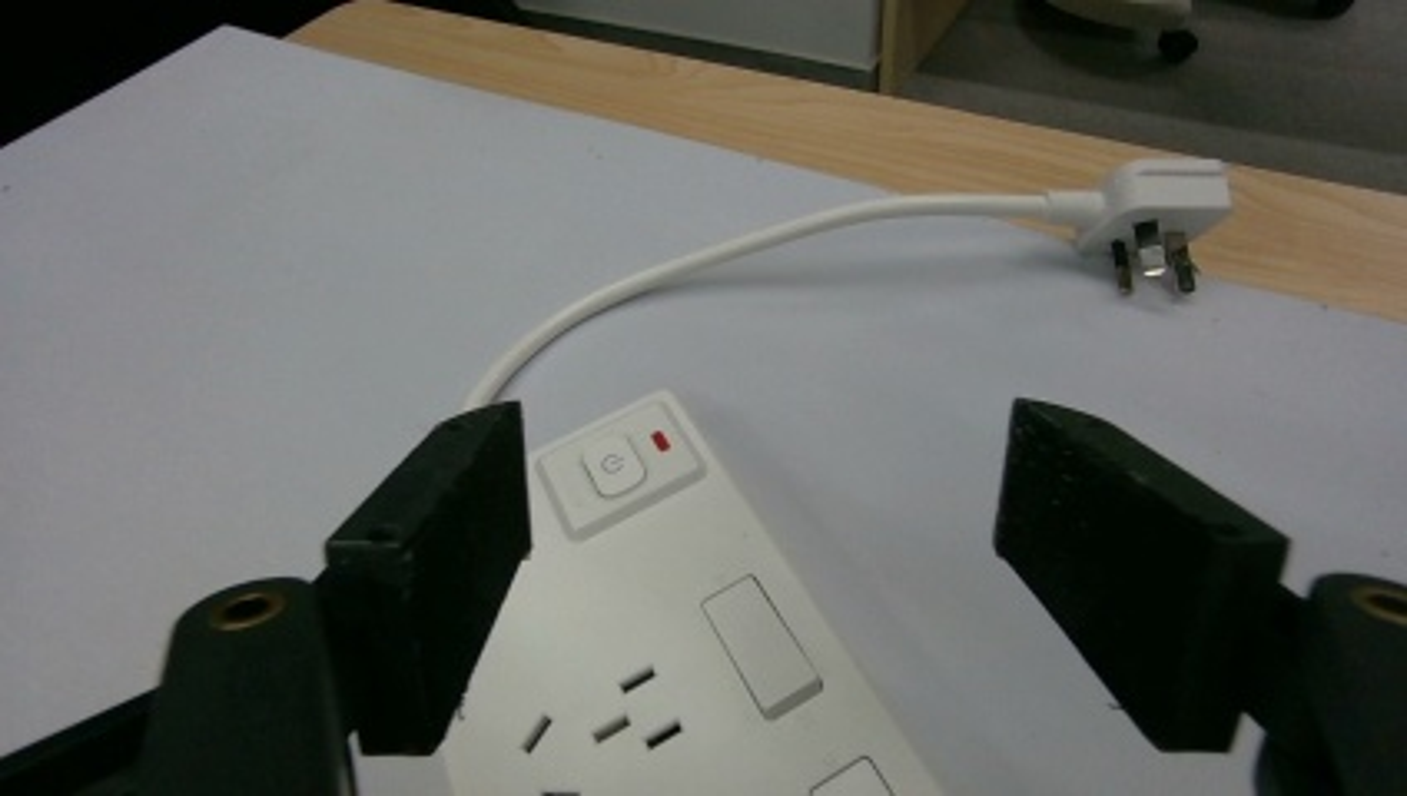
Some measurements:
Question: In OpenGL-style texture coordinates with v = 0 at the bottom of the image, which has the smaller v, the switch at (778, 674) or the plug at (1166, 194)?
A: the plug B: the switch
Answer: B

Question: With the origin at the plug and x increasing to the right in the image, is the power strip's x coordinate positive or negative?
A: negative B: positive
Answer: A

Question: Starting above the plug, does the gripper need to move right in the image to reach the power strip?
A: yes B: no
Answer: B

